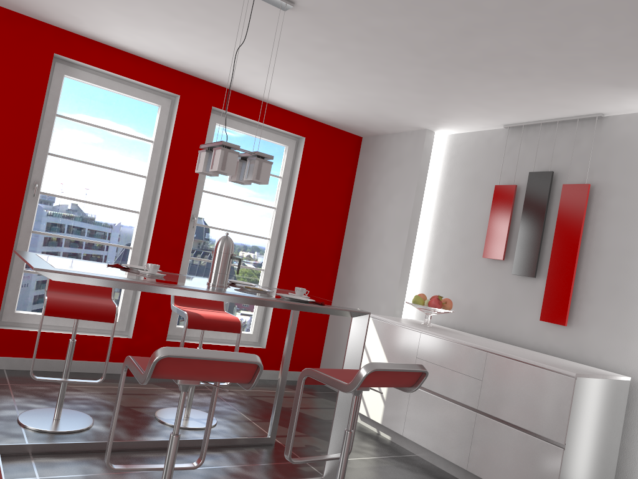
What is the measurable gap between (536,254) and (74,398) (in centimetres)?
343

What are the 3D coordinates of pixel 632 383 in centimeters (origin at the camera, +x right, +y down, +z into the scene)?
(195, 89, 344)

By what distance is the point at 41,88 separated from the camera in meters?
4.14

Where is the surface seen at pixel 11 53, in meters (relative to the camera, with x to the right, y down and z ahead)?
(-2.24, -1.35, 4.02)

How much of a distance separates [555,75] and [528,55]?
33 centimetres

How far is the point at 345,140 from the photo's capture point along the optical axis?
5.73m

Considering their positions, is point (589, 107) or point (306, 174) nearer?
point (589, 107)

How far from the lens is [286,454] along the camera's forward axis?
2.55 meters

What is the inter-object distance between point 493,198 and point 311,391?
2440 mm

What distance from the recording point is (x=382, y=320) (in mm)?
4420

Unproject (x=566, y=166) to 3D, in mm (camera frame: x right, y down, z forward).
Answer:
(1826, -540, 4073)

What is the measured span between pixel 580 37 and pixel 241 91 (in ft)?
9.75

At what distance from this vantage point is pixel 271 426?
3592 millimetres

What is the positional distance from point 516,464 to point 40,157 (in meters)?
3.98

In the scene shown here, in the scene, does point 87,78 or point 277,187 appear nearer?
point 87,78

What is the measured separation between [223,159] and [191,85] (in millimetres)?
2298

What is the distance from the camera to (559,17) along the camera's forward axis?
2.68 meters

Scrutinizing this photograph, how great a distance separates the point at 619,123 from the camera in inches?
150

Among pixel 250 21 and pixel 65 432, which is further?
pixel 250 21

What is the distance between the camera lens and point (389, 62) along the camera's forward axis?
12.0 feet

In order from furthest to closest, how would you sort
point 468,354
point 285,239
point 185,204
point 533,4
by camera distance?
point 285,239
point 185,204
point 468,354
point 533,4

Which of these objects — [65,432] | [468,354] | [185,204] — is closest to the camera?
[65,432]

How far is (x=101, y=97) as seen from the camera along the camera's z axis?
4500 mm
